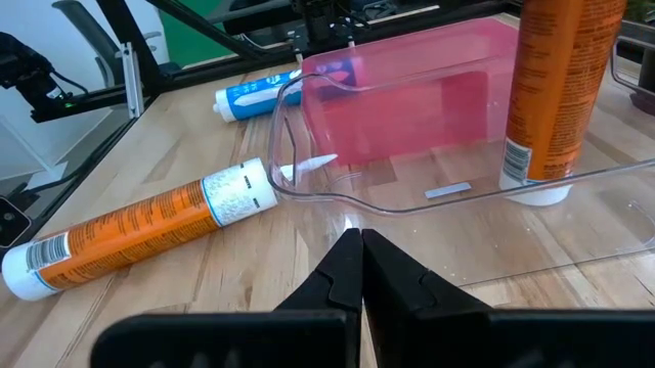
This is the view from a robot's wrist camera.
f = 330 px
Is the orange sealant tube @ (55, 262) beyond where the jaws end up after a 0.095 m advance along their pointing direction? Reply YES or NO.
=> YES
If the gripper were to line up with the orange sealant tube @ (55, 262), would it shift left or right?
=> left
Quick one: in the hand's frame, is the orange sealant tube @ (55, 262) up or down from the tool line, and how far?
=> down 0.090 m
